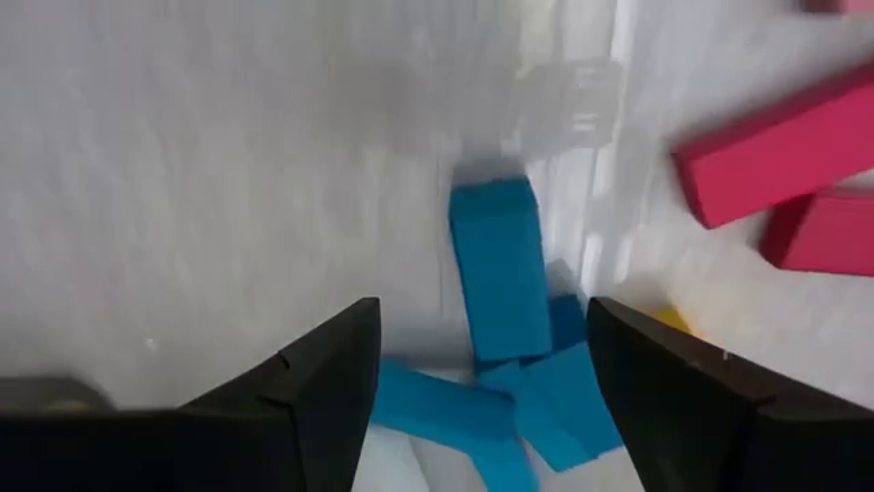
To guard the red block at x=796, y=148 against a sideways collision with the blue block at x=493, y=209, on which side of the red block at x=796, y=148 should a bumper go, right or left? left
To bring the red block at x=796, y=148 toward the blue block at x=493, y=209, should the gripper drag it rightward in the image? no
